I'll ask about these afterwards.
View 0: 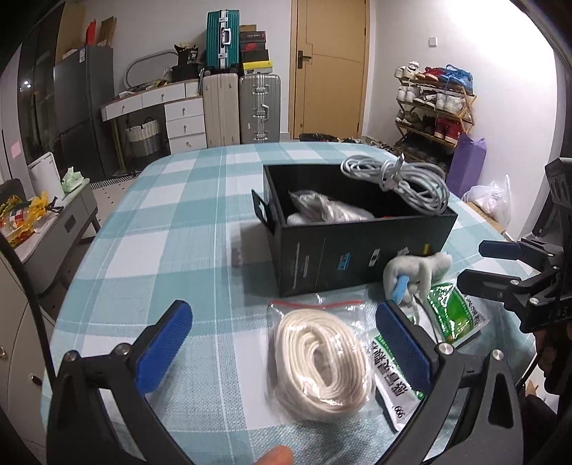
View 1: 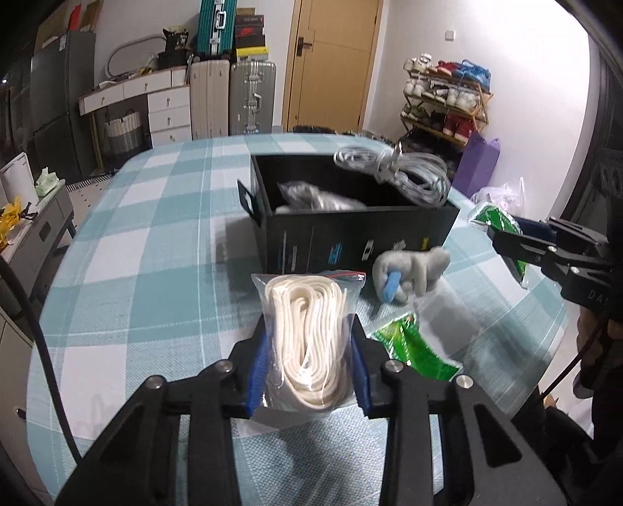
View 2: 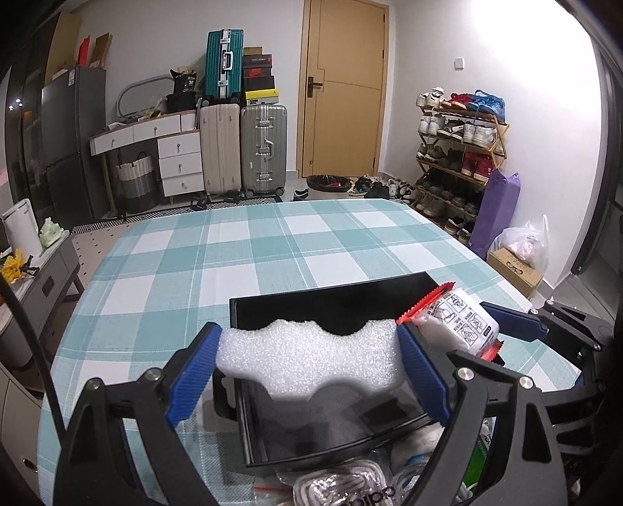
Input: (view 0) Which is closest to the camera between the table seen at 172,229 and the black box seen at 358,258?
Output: black box
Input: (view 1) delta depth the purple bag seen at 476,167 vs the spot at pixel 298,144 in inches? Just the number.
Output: 22.0
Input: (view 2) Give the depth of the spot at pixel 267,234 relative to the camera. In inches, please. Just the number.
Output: 15.7
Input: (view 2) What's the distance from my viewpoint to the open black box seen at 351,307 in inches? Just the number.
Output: 7.6
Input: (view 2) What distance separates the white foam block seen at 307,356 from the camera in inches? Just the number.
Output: 3.8
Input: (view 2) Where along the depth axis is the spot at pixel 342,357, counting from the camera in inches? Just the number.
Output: 3.8
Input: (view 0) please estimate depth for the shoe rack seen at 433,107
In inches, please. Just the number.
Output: 40.3
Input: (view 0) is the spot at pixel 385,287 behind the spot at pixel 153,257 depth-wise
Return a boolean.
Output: False
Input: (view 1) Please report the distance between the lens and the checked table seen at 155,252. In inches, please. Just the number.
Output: 7.9
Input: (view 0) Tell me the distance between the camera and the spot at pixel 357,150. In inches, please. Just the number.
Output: 21.9
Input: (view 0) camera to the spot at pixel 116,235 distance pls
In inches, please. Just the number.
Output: 9.3
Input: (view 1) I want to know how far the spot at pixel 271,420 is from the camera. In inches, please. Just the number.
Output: 4.5
